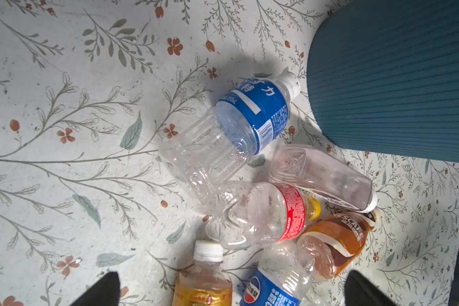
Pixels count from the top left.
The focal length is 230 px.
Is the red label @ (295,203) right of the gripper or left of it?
right
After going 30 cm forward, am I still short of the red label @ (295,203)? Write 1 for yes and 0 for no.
0
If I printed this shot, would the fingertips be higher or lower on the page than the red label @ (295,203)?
lower
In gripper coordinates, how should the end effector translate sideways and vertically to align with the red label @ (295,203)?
7.1 cm right / 6.4 cm down
